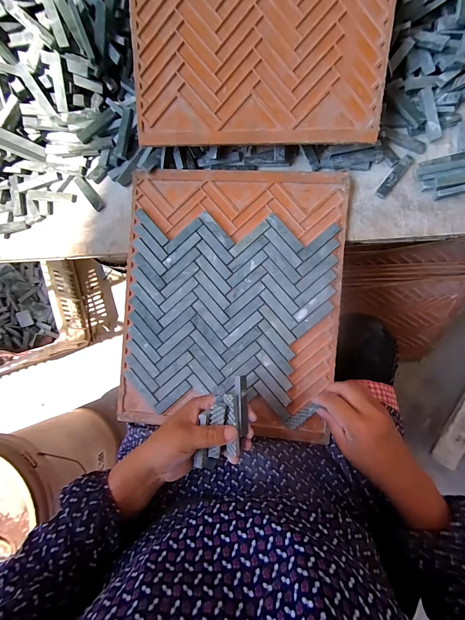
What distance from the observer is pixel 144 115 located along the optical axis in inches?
13.23

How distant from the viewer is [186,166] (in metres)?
0.38

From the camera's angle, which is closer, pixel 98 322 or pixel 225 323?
pixel 225 323

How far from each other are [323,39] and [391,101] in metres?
0.12

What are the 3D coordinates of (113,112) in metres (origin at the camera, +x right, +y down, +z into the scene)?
(-0.170, -0.281, 0.375)

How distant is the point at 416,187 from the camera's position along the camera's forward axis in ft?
1.14

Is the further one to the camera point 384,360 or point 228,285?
point 384,360

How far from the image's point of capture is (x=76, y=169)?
39.0cm

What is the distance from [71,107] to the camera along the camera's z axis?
37.2 centimetres

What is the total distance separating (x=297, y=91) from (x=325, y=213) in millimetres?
146

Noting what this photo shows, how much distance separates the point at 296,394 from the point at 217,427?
0.14m

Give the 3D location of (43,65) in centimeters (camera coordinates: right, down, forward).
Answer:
(-24.9, -32.1, 34.8)

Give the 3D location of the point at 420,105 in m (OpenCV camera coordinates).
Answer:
(0.241, -0.262, 0.339)

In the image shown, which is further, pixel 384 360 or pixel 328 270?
pixel 384 360

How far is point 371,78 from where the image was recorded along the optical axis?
30.4cm

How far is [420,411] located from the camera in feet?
2.55

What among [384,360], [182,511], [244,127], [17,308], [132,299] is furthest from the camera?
[17,308]

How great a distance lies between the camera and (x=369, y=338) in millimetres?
440

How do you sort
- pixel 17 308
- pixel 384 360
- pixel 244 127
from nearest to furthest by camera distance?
pixel 244 127, pixel 384 360, pixel 17 308

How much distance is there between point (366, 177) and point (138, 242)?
1.085 feet

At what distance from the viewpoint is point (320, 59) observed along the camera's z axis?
0.31 meters

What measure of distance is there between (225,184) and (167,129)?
0.10 meters

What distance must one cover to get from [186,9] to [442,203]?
1.268 ft
